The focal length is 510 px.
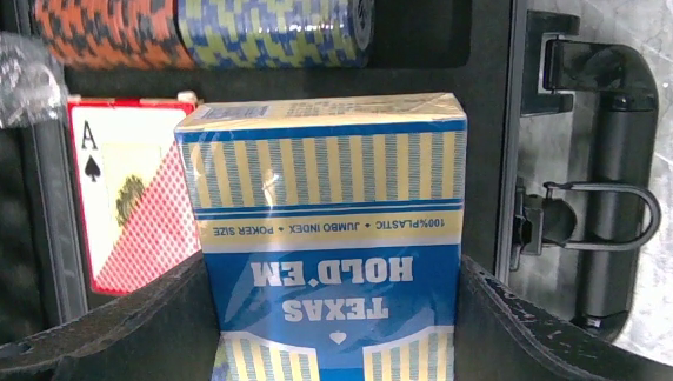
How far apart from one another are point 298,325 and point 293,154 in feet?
0.160

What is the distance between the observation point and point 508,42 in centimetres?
17.5

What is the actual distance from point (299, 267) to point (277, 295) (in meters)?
0.011

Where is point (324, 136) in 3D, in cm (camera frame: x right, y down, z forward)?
(-0.3, -1.2, 11.3)

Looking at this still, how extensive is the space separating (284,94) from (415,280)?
0.107 m

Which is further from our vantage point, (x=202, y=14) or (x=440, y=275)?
(x=202, y=14)

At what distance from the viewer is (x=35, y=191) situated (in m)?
0.256

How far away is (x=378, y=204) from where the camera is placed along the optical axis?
119 millimetres

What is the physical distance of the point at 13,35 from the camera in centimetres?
22.9

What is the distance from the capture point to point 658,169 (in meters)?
0.214

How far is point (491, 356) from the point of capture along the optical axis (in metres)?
0.096

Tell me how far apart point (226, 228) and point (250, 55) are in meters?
0.092

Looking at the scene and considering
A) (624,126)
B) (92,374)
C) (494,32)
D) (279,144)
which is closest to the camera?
(92,374)

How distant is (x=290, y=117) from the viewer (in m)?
0.114

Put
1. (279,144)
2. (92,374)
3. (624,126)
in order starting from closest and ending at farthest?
(92,374) < (279,144) < (624,126)

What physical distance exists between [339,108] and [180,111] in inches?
4.40

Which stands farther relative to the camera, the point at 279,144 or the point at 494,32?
the point at 494,32

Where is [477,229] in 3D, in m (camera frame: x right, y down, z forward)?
(0.054, 0.015, 0.190)

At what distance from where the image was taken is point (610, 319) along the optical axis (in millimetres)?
213

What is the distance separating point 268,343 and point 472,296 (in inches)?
2.30

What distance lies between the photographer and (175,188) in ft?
0.715

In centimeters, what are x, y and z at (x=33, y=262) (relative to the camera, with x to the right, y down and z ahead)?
(-15.4, 3.7, 26.4)

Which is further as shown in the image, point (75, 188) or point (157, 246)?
point (75, 188)
